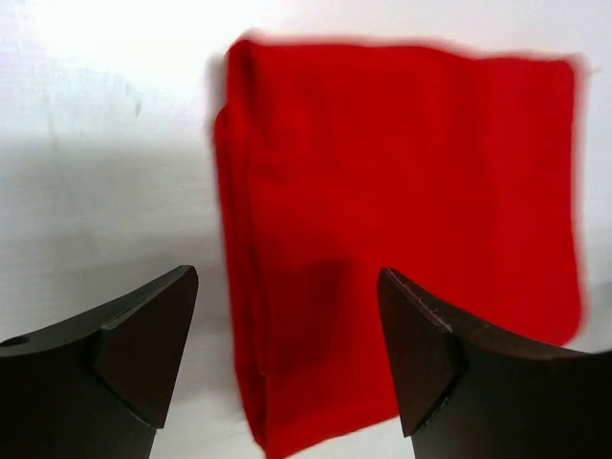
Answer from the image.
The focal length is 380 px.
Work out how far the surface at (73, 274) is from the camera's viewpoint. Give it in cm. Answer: 15.7 cm.
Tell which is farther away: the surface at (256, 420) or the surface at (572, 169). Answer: The surface at (572, 169), by depth.
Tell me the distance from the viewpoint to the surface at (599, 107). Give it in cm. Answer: Roughly 27.7 cm.
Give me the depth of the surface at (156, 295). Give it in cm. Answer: 11.2 cm, roughly.
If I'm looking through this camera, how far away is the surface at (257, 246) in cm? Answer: Depth: 16.7 cm.
